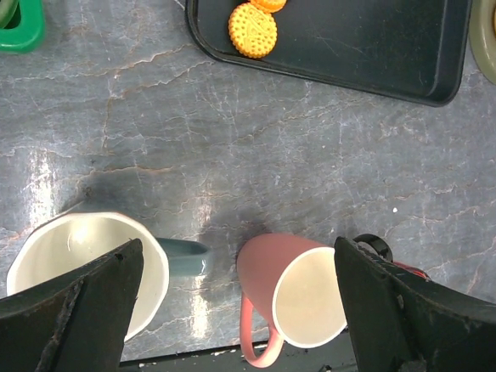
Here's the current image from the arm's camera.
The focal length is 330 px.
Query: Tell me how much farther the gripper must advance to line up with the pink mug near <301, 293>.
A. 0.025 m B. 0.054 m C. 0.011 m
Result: B
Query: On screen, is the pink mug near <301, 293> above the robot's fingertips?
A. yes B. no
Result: B
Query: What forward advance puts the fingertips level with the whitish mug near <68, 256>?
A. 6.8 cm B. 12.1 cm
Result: A
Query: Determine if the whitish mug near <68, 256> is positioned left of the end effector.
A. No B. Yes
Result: B
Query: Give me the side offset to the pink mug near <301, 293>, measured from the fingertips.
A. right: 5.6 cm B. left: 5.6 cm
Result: A
